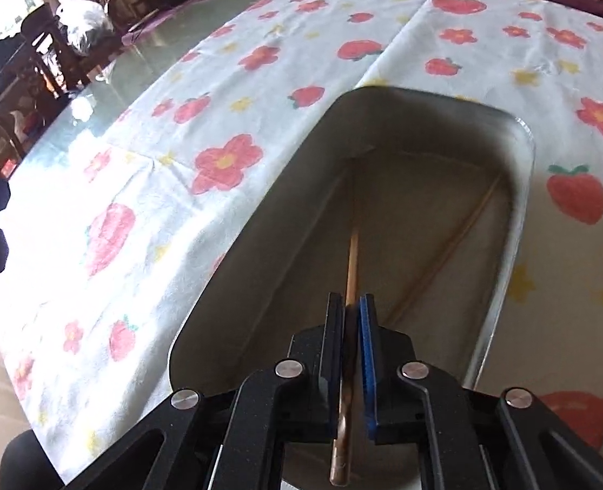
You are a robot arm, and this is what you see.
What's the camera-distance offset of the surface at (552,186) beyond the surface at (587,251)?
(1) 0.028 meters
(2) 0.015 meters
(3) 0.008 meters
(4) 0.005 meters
(1)
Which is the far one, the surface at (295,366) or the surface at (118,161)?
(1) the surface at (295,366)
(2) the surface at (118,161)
(2)
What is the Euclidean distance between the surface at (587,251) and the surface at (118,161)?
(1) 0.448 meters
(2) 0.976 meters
(1)
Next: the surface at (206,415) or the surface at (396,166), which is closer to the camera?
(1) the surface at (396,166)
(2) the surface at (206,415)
(2)
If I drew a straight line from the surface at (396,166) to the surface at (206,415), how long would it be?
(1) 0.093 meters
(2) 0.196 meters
(2)
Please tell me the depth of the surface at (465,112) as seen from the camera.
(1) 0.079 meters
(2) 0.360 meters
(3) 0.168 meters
(3)
